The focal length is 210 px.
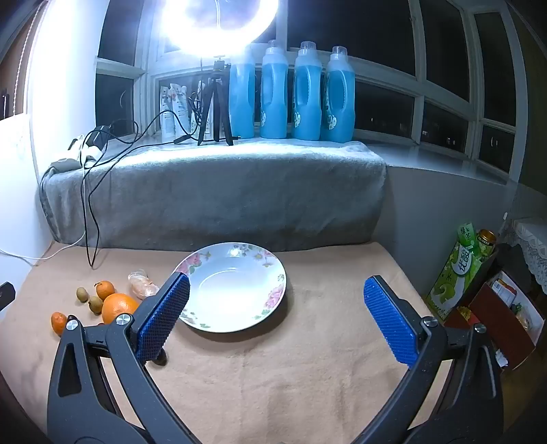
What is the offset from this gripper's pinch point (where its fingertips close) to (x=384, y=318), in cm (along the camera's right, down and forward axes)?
(4.8, 1.0, -5.2)

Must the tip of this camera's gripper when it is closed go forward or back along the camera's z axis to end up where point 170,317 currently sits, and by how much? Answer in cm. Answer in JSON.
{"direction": "back", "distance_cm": 5.0}

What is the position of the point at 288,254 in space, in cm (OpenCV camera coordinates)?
(2.5, 7.2, 39.4)

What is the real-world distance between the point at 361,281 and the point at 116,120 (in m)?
1.175

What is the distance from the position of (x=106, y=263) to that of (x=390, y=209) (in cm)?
60.9

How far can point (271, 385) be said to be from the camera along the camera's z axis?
17.5cm

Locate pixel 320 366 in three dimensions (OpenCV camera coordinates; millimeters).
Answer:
(52, 175, 195)

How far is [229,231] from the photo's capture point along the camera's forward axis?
1.235 ft

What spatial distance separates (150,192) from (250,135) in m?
0.328

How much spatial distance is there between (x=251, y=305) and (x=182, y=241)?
19.9cm

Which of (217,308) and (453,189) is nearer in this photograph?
(217,308)

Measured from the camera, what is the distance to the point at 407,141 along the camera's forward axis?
1057 mm

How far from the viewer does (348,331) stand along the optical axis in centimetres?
23.7

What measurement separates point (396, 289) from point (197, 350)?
1.012 ft

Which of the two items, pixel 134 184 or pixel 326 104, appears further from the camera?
pixel 326 104

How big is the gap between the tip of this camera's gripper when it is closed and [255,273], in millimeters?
205

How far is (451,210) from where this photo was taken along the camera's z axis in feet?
1.346

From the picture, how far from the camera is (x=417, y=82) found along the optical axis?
2.883 ft

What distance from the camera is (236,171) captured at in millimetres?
326

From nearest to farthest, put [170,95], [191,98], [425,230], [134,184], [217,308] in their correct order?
1. [217,308]
2. [134,184]
3. [425,230]
4. [170,95]
5. [191,98]

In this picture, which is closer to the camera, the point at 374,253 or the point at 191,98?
the point at 374,253

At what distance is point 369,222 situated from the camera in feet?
1.227

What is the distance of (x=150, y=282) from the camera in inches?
11.39

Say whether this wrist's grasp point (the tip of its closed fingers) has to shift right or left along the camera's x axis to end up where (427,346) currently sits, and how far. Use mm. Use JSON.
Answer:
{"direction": "right", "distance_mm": 51}

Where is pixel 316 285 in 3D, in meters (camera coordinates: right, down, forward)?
(0.065, 0.110, 0.317)

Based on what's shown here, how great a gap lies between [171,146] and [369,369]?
60.3 centimetres

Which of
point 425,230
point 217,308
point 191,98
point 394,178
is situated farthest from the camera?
point 191,98
